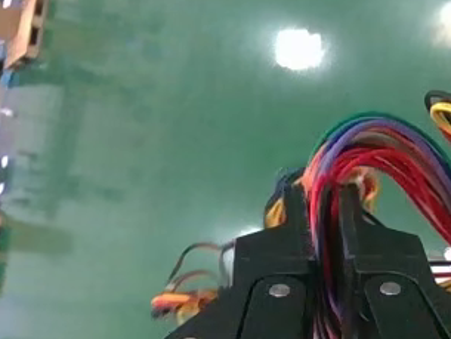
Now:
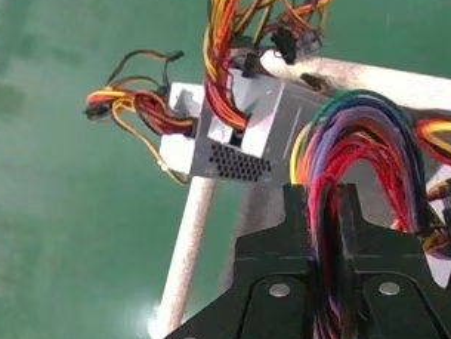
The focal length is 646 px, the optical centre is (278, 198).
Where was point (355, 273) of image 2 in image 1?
on the gripper
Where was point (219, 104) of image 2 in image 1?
hidden
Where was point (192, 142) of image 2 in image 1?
hidden
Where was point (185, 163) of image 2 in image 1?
out of view
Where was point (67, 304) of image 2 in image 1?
out of view
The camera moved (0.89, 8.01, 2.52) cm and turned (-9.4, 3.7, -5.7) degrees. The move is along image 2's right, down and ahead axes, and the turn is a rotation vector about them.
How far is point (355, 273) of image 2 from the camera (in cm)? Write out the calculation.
Same point in image 1: it moves with the camera, so can't triangulate
Depth by eye ≈ 12.9 cm
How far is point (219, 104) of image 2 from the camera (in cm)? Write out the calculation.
Same point in image 1: hidden, so can't triangulate
Depth by eye ≈ 52.0 cm
